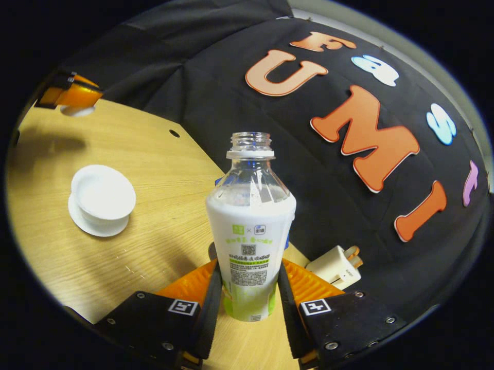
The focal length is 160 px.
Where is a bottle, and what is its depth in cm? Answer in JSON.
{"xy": [250, 201], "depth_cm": 8.4}
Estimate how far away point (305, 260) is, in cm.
52.6
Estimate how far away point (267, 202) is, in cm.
8.4
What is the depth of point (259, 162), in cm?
9.3
